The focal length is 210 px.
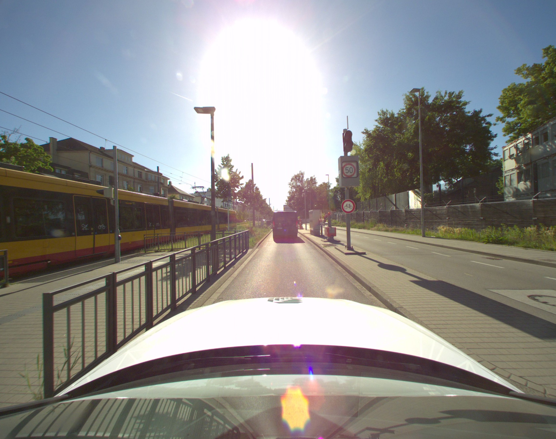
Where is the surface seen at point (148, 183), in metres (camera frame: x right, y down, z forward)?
(-36.87, -9.53, 57.67)

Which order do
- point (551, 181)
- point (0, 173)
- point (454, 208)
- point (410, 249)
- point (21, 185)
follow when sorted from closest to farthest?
1. point (0, 173)
2. point (21, 185)
3. point (410, 249)
4. point (454, 208)
5. point (551, 181)

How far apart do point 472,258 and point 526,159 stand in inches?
846

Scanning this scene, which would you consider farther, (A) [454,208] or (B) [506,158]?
(B) [506,158]

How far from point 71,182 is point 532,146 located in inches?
1299

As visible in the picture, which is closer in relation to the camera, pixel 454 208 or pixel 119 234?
pixel 119 234

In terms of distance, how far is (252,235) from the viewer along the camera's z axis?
15.4 meters

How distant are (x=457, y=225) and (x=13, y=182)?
20984 mm

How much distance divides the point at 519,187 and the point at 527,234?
17616 millimetres

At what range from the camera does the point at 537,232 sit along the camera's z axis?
9.26 meters

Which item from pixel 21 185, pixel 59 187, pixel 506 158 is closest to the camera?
pixel 21 185

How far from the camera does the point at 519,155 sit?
20.8 m

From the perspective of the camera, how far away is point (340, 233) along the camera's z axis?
2033 centimetres

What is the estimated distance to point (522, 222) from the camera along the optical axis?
395 inches

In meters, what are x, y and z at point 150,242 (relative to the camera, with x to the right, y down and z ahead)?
(-7.98, 1.48, 12.68)

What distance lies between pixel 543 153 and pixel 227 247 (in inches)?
1065

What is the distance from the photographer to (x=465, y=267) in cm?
615

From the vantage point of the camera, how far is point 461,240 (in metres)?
11.4

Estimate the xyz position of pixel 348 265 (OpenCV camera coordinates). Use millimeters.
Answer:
(1919, 1365, 6038)

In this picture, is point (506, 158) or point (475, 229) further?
point (506, 158)

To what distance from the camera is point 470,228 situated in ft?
40.7

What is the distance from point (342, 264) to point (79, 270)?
8.39 metres

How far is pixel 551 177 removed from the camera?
55.1 ft
